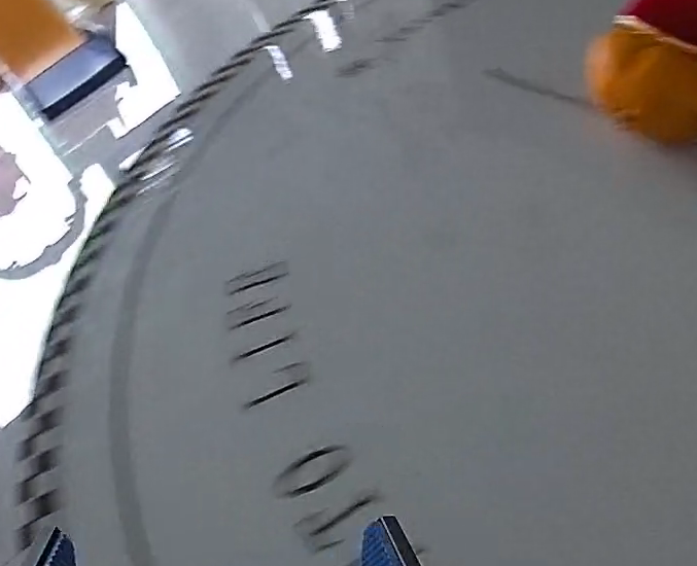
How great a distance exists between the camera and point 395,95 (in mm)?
373

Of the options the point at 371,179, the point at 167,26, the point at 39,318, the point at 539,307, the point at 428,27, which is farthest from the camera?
the point at 167,26

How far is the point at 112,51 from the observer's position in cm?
194.9

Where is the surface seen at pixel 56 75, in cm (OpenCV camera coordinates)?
(-98.2, -76.8, 198.5)

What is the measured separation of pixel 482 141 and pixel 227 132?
0.174 metres

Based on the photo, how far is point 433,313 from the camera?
24.9cm

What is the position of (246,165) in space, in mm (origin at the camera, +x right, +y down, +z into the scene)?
(-58, -70, 368)

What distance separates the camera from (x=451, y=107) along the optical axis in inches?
13.62

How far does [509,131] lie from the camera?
0.317 m

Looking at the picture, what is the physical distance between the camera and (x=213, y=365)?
0.264 metres

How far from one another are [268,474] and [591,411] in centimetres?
11.6

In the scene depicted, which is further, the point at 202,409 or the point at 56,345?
the point at 56,345

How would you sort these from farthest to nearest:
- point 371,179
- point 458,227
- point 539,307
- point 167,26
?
point 167,26 → point 371,179 → point 458,227 → point 539,307

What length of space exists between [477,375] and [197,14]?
7.085ft

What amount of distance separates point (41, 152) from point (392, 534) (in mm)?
1865

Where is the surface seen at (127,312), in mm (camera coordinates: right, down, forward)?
(-112, 14, 308)

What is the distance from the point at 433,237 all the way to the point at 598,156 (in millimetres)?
94

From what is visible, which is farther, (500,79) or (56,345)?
(500,79)

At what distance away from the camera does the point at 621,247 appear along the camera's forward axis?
0.244 meters

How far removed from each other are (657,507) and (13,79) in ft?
7.952

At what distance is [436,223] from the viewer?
0.933ft

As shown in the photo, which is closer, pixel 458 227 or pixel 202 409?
pixel 202 409

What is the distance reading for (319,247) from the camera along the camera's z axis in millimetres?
296
